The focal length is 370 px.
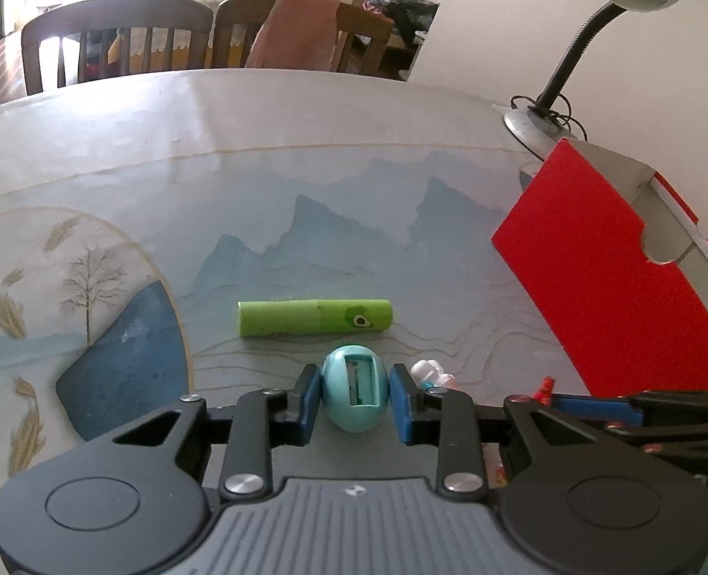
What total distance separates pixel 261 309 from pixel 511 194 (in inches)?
11.51

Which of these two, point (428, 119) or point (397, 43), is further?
point (397, 43)

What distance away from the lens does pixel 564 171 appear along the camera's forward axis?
21.2cm

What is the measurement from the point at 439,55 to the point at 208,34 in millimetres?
624

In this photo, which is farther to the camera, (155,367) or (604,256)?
(604,256)

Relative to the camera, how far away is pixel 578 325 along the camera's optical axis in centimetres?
22.4

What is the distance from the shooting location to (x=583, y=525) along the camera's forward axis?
41mm

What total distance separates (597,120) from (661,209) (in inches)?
14.26

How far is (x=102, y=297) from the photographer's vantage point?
16.0 cm

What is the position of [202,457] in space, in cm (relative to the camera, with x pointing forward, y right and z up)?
(8.2, -3.8, -4.3)

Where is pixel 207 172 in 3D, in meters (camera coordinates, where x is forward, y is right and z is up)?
(0.238, -0.102, 0.080)

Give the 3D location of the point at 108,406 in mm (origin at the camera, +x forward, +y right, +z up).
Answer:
(132, -107, -52)

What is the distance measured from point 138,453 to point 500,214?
1.075ft

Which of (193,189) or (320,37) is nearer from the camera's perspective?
(193,189)

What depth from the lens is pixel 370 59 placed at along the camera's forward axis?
820 millimetres

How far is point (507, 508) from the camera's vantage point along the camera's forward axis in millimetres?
50

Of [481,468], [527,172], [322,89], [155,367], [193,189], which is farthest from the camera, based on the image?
[527,172]

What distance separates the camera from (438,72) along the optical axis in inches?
35.26

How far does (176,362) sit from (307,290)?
0.081m

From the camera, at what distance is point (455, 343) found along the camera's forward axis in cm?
21.1

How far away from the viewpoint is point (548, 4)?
0.559 m

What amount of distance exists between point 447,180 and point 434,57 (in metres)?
0.799

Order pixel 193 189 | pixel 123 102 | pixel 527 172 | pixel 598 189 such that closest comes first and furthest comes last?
1. pixel 598 189
2. pixel 193 189
3. pixel 123 102
4. pixel 527 172
